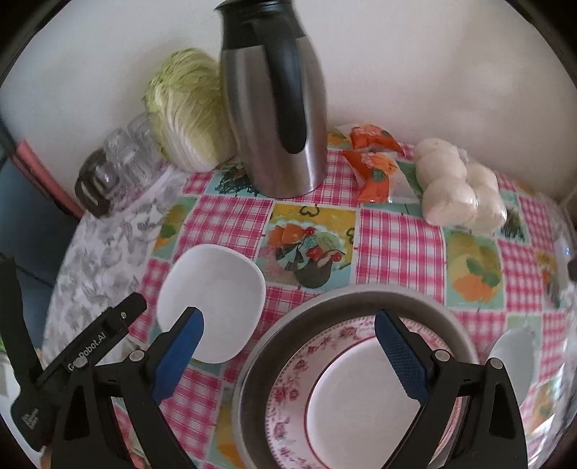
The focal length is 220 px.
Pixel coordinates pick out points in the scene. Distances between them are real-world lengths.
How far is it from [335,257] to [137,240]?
31.8 cm

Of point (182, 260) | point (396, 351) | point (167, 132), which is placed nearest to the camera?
point (396, 351)

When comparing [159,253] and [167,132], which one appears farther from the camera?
[159,253]

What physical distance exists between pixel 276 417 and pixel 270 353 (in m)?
0.060

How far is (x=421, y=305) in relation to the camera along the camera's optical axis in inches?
6.87

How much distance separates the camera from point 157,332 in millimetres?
241

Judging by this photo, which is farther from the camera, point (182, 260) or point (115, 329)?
point (182, 260)

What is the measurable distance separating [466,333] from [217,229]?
32.6 cm

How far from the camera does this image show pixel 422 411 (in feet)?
0.139

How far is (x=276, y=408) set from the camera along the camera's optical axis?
0.149 meters

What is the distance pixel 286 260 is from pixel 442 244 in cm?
21.2

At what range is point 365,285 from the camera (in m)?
0.190

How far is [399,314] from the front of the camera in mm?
179

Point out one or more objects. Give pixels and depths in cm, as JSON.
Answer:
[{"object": "pink gingham oilcloth", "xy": [400, 238], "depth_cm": 25.8}, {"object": "black handle", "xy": [291, 108], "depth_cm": 14.6}, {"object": "round grey metal basin", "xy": [260, 368], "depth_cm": 16.5}]

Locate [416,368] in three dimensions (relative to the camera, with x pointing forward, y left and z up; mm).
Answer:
(65, -49, -46)

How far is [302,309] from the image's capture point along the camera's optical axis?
185mm

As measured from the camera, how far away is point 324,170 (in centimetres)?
30.4

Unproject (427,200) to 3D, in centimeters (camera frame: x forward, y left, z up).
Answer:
(23.7, -17.8, 6.0)
